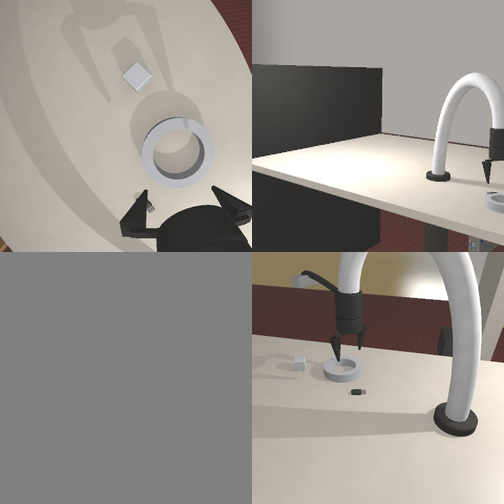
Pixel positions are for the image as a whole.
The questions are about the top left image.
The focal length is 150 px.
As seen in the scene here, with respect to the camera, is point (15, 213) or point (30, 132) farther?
point (15, 213)

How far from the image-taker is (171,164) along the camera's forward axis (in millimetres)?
226

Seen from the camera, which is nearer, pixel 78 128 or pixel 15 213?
pixel 78 128

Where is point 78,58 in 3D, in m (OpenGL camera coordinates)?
(-0.087, 0.114, -0.234)

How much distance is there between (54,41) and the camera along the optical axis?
23.9 centimetres

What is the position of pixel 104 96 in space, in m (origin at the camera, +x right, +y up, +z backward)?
(-0.034, 0.046, -0.232)

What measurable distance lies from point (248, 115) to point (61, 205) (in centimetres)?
40.3

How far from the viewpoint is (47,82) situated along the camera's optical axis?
24.7 centimetres

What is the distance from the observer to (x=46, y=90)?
0.818 ft

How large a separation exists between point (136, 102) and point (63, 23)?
217 millimetres

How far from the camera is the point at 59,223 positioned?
0.28 meters

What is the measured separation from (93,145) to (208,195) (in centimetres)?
22.0

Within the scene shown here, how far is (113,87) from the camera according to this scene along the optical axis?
0.750 ft

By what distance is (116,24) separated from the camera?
218mm

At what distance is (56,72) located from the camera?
24.3 centimetres

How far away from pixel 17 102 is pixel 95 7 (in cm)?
24.1
